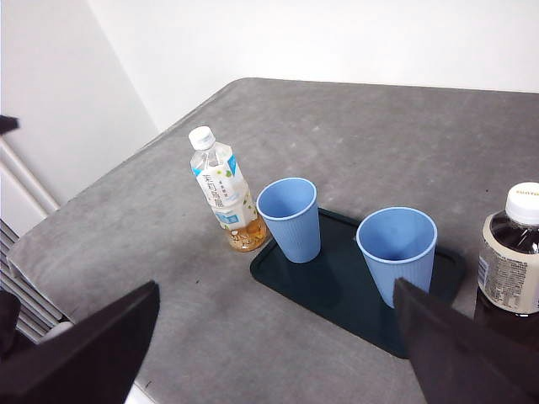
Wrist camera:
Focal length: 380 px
The distance between the lens and the dark bottle located at (514, 262) is 291 mm.
Relative to my fingers, the dark bottle located at (514, 262) is on my right.
